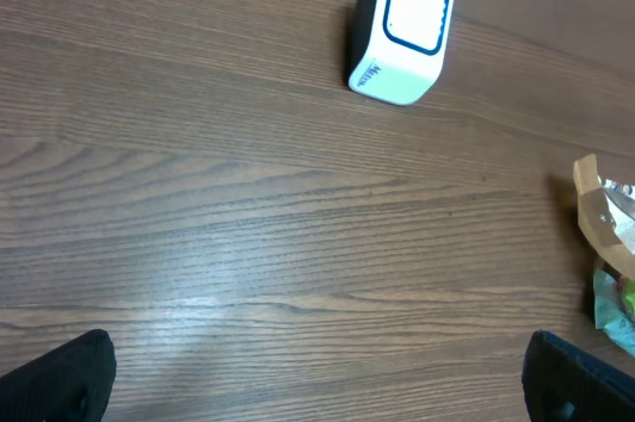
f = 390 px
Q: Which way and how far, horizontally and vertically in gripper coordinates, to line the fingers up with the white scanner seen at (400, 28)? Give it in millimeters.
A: The alignment correction needed for the white scanner seen at (400, 28) in gripper coordinates is 85 millimeters to the right and 72 millimeters up.
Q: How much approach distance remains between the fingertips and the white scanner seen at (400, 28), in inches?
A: Estimated 13.7 inches.
